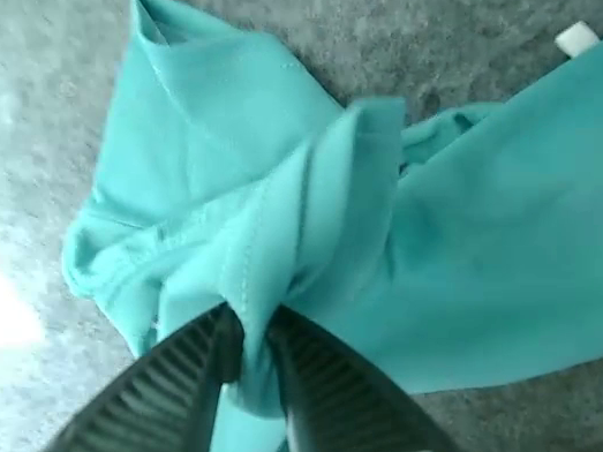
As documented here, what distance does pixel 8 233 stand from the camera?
233mm

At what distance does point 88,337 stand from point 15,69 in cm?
12.4

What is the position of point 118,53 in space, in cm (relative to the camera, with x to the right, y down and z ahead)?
(-7.9, -7.4, 22.1)

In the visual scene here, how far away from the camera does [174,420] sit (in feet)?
0.293

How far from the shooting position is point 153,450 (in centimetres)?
8.2

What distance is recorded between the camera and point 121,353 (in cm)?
23.0

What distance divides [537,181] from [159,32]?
158mm

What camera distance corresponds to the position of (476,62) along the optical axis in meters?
0.206

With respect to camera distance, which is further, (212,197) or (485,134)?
(212,197)

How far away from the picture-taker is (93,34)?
8.74 inches

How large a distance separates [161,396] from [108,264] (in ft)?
0.392

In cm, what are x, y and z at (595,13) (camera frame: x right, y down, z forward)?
(11.0, -8.0, 20.0)

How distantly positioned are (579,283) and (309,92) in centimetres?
11.6

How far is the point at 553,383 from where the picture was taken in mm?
210

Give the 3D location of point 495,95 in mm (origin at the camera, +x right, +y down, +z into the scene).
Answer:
(75, -51, 206)

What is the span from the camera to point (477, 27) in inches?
8.08

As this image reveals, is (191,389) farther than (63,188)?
No

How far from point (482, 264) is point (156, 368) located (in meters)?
0.122

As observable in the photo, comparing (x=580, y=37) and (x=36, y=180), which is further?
(x=36, y=180)

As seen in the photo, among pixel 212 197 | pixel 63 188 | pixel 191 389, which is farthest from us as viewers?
pixel 63 188

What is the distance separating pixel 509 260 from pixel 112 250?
0.483 ft

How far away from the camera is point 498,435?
213 mm

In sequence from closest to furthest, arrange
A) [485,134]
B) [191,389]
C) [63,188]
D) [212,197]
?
[191,389]
[485,134]
[212,197]
[63,188]
